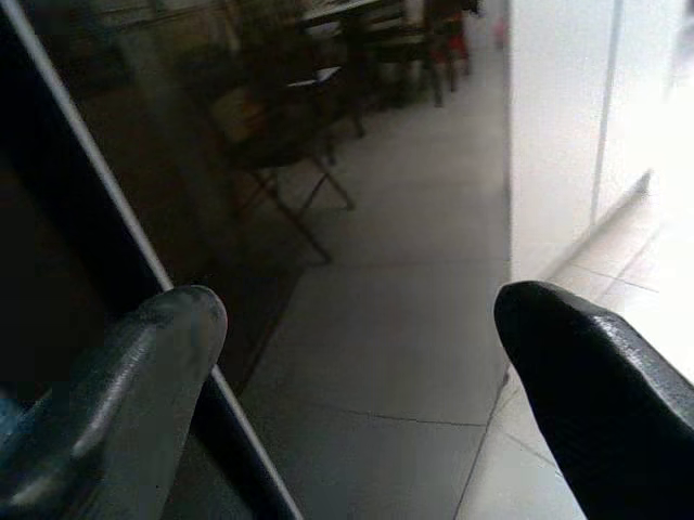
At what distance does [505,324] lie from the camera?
99 mm

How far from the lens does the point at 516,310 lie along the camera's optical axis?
0.093m

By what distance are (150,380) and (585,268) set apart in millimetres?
1111

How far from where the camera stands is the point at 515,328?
93mm

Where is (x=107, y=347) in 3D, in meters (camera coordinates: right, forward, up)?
(-0.037, 0.068, -0.014)

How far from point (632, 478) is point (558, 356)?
20 mm

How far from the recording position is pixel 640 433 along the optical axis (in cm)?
6.2

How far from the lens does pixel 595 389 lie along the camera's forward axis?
0.223 ft

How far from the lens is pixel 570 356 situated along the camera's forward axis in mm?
75

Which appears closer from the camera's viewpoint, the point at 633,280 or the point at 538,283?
the point at 538,283

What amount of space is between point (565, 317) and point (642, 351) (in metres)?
0.014

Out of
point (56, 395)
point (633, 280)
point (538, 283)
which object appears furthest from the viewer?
point (633, 280)

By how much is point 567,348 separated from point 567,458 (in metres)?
0.020

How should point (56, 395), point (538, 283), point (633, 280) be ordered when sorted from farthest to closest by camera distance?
1. point (633, 280)
2. point (538, 283)
3. point (56, 395)

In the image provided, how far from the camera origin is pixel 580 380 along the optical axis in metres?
0.072

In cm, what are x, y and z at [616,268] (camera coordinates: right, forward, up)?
(61.4, 100.0, -2.9)

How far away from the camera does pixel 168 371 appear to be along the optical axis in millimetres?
76

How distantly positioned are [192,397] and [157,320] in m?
0.019

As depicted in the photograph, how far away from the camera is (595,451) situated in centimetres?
7.1

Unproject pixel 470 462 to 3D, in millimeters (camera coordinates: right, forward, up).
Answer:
(217, 780, -369)

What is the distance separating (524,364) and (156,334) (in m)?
0.071

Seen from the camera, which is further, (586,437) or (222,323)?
(222,323)
